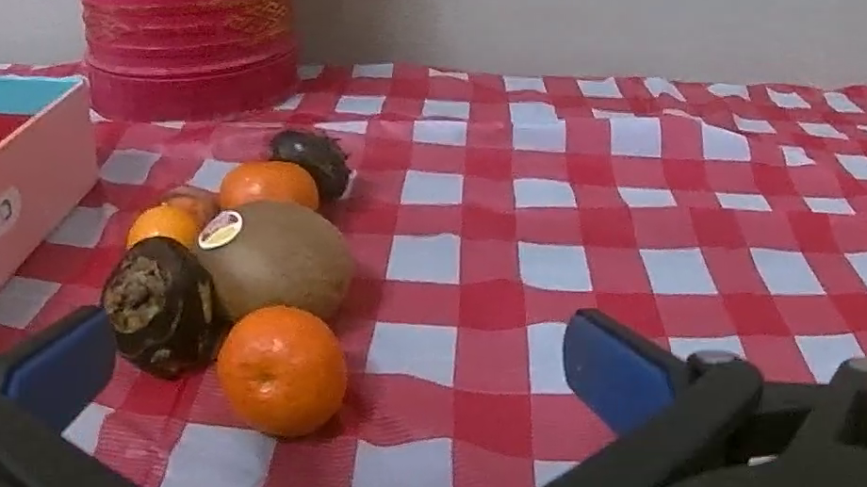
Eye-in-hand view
**Question:** Suppose the image is rotated 180 degrees. Which of the kiwi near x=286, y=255 or the orange near x=280, y=365 would end up nearer the bottom edge?
**Answer:** the kiwi

**Question:** Suppose the image is cut down the middle and the two halves trade places. Would the orange near x=280, y=365 then sit in the left-hand half?
**Answer:** no

